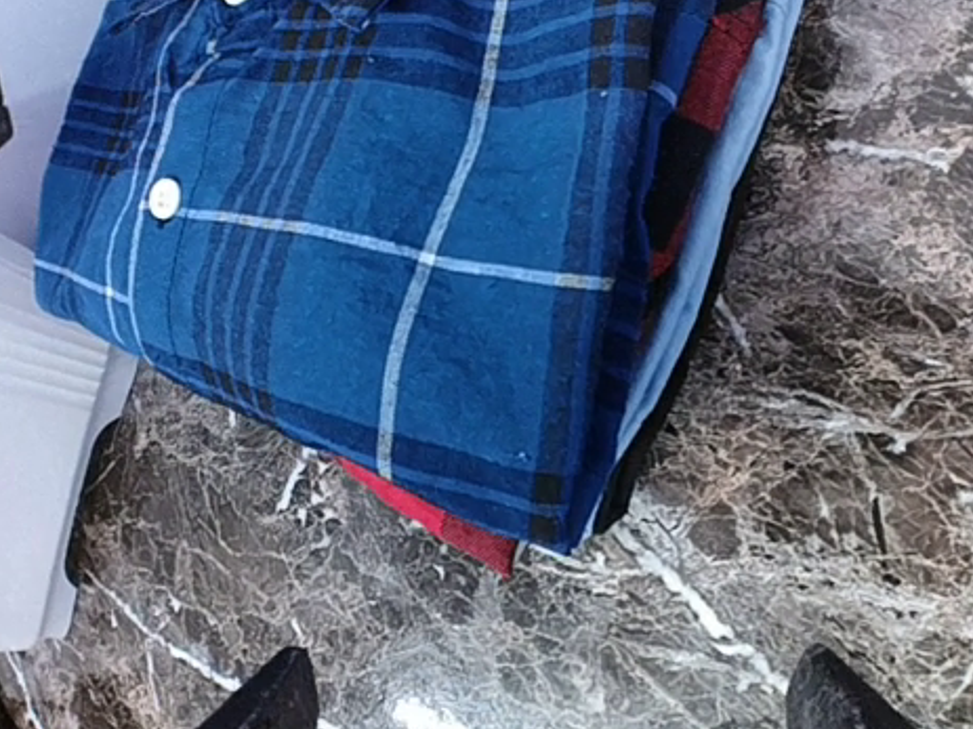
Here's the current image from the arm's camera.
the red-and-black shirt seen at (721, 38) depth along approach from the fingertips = 0.138 meters.
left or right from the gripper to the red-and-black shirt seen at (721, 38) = Right.
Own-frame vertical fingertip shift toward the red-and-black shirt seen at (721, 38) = Up.
